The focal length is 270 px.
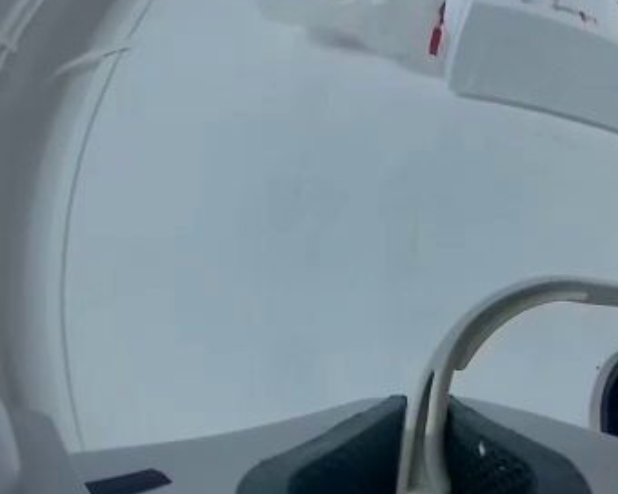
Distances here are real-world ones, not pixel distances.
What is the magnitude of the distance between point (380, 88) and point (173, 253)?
0.677 meters

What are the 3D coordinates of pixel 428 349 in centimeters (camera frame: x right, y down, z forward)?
(24.9, 22.8, 53.6)

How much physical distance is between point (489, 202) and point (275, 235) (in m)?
0.507

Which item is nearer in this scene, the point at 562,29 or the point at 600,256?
the point at 562,29

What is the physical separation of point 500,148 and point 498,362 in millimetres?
522

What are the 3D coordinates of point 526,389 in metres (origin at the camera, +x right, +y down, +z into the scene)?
(0.474, 0.338, 0.446)

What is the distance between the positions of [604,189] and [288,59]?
0.943m

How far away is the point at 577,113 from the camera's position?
1.460ft

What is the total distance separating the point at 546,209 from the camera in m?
0.483

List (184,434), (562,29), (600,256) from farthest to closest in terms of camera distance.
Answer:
(184,434) → (600,256) → (562,29)

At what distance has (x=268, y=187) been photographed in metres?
0.694

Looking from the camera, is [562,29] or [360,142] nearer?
[562,29]

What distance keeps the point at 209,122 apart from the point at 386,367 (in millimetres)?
787

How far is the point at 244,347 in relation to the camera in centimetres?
66.5

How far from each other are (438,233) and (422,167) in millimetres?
161

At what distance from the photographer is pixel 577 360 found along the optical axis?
1.344 ft

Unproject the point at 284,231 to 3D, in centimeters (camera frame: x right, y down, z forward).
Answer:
(-5.7, -3.6, 66.6)

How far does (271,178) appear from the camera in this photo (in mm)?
694

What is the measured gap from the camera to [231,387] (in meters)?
0.666

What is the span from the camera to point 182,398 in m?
0.709

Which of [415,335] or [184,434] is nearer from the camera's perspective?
[415,335]

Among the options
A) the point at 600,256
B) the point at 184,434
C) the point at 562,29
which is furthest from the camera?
the point at 184,434

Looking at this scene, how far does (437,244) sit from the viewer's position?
21.95 inches
